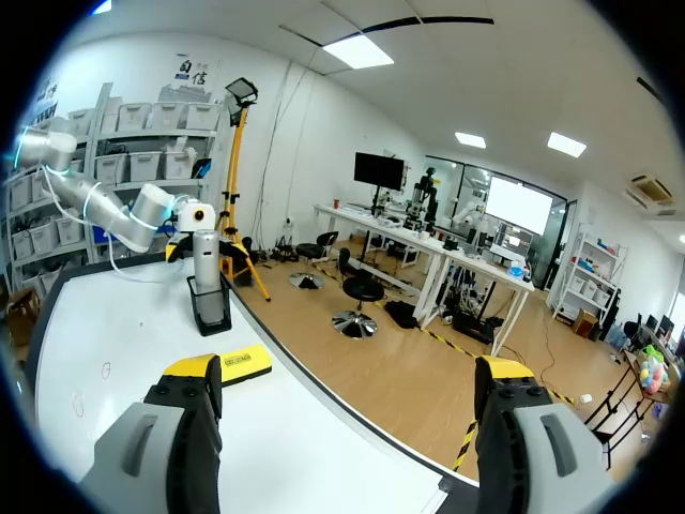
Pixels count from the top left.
measured depth of the surface at (458,276) ... 2.71 metres
Euclidean distance the surface at (428,147) to the surface at (221,338) ... 6.20 metres
more distant: the surface at (439,95) or the surface at (490,189) ... the surface at (439,95)
the surface at (243,222) camera depth ... 2.50 metres
estimated depth of the surface at (221,338) ... 0.37 metres
range delta the surface at (428,147) minus the surface at (358,246) ... 1.05 metres
